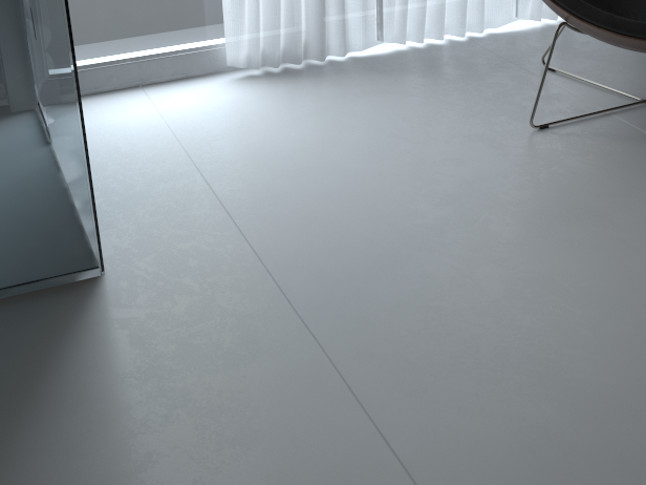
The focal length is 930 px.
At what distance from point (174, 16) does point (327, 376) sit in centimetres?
183

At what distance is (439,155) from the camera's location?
2703mm

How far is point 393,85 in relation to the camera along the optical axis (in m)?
3.20

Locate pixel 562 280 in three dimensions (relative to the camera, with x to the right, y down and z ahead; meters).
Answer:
(0.53, 0.08, 2.13)

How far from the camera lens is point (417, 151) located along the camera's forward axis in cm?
273

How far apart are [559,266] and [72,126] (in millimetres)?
1146

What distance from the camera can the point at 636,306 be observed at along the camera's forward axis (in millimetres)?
2043

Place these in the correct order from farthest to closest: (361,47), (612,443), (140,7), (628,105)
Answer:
1. (361,47)
2. (140,7)
3. (628,105)
4. (612,443)

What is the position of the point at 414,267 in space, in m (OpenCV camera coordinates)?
(0.21, 0.05, 2.19)

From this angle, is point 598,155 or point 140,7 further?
point 140,7

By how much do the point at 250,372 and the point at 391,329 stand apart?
317 mm

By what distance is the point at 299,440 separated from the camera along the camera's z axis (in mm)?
1712

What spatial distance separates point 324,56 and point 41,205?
1.61 metres

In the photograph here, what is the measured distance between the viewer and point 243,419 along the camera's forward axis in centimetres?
176

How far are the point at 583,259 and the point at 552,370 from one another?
43 cm

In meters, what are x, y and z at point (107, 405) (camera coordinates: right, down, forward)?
(-0.41, 0.31, 1.80)

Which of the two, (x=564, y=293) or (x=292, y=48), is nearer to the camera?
(x=564, y=293)

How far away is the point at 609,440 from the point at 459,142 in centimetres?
126

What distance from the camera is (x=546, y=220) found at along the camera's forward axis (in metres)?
2.36

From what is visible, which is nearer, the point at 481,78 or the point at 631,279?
the point at 631,279

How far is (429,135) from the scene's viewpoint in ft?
9.27

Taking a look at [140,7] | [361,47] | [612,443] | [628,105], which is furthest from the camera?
[361,47]

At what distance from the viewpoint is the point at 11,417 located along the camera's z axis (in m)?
1.77
